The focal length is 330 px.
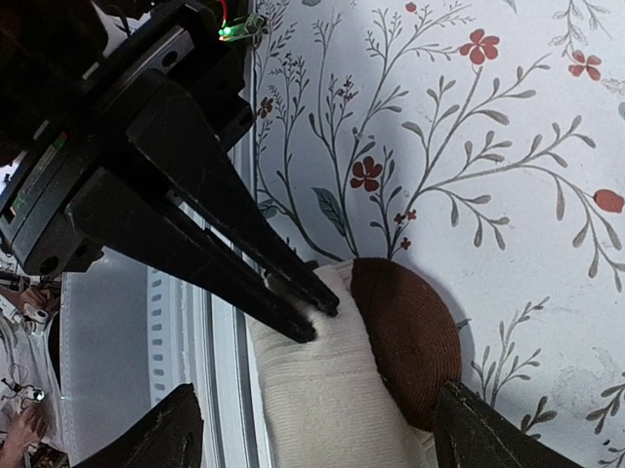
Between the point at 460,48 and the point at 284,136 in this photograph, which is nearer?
the point at 460,48

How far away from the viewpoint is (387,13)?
0.499 ft

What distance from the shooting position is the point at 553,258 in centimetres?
8.7

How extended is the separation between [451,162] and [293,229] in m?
0.079

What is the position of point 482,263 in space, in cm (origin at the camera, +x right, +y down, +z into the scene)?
(5.7, 1.1, 10.2)

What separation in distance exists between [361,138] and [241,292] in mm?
92

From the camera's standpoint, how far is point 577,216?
0.084 metres

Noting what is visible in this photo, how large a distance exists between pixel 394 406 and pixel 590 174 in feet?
0.328

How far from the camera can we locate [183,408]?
82 mm

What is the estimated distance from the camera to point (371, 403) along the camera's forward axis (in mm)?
87

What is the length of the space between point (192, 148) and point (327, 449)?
8.9 centimetres

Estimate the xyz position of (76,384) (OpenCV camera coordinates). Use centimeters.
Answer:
(-34.3, 22.0, 36.1)

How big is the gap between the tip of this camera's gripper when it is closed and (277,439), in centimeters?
1.7

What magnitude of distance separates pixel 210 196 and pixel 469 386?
3.93 inches

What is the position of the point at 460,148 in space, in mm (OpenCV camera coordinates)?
(55, -32, 115)

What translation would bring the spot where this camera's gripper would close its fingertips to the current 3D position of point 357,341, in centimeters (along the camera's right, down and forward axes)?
(1.2, -1.9, 0.3)

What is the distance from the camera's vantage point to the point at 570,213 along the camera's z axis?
0.086 m

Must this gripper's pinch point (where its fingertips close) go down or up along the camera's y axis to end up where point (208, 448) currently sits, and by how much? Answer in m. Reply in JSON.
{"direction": "down", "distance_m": 0.078}

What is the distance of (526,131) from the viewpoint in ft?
0.327

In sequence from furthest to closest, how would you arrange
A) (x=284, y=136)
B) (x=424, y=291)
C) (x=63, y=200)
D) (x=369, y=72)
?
(x=284, y=136)
(x=369, y=72)
(x=424, y=291)
(x=63, y=200)

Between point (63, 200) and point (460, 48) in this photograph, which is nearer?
point (63, 200)

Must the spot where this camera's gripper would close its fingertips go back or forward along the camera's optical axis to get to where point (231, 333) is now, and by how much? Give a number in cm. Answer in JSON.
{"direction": "forward", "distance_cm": 7.7}

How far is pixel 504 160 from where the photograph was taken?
0.340 feet

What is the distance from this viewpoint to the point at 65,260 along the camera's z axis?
0.086m

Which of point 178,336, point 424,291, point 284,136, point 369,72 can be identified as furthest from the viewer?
point 178,336

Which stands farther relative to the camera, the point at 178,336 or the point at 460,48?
the point at 178,336

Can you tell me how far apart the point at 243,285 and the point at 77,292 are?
46.5 centimetres
